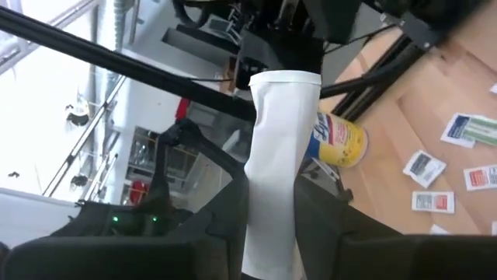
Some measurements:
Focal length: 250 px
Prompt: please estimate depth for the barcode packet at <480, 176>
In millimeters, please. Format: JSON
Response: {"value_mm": 345}

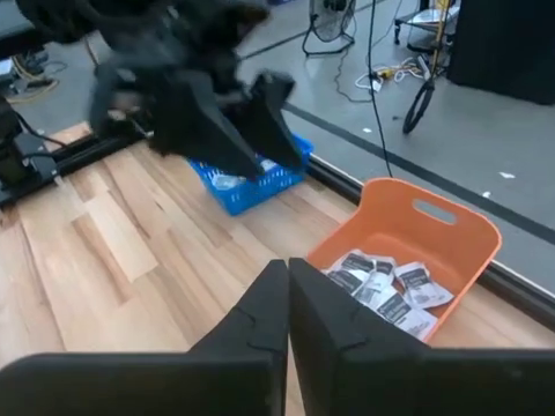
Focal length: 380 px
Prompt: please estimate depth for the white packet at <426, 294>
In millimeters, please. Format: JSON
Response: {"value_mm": 382}

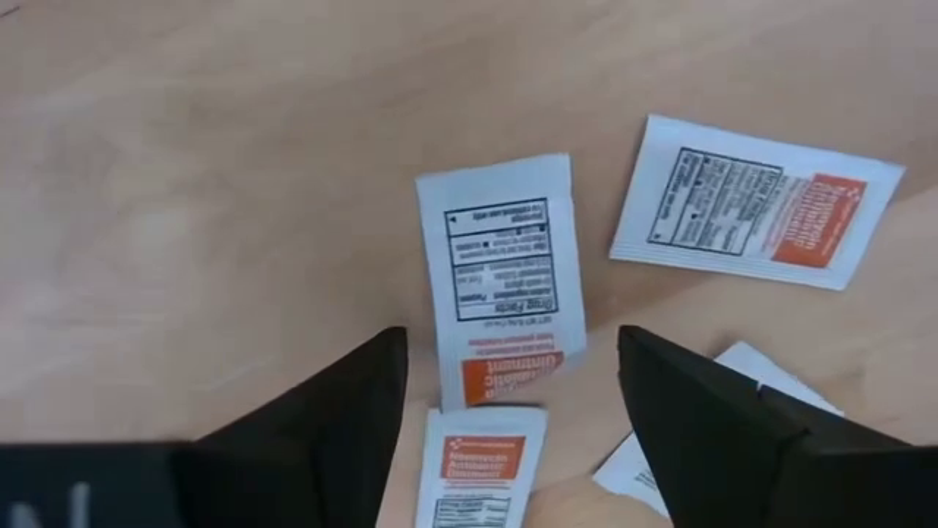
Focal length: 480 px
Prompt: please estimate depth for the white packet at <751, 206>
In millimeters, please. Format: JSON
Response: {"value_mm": 106}

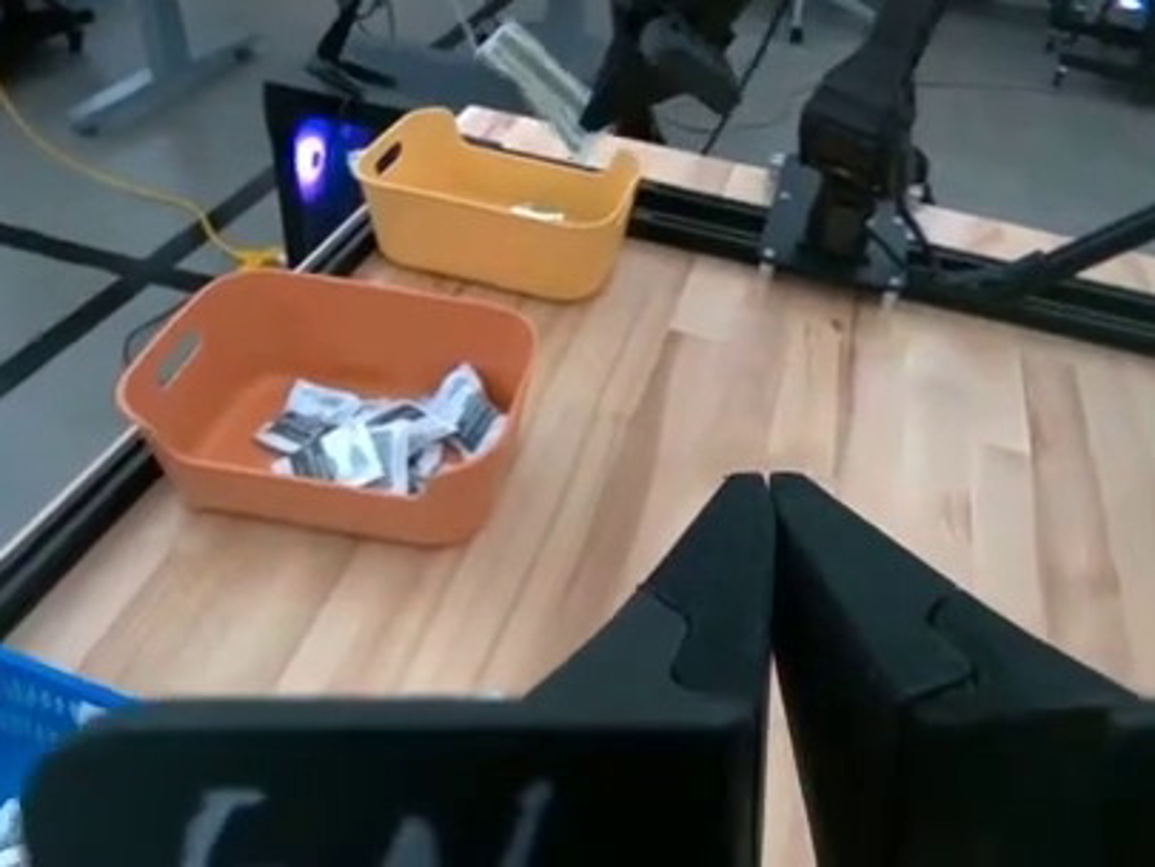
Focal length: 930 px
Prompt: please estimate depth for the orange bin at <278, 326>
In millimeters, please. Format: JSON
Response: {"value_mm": 581}

